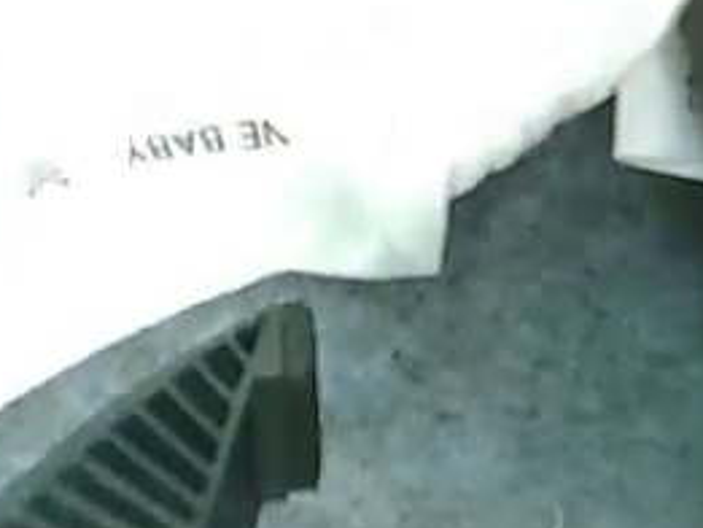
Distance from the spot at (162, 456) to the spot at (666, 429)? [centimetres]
Approx. 7.2 centimetres.

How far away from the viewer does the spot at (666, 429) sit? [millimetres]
Approx. 154 millimetres.

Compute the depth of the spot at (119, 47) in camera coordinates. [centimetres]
Approx. 12.3 centimetres.

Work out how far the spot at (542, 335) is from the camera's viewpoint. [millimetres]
Approx. 150 millimetres.

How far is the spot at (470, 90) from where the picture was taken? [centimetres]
Approx. 11.6 centimetres.

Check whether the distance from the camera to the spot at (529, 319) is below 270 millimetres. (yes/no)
Yes.

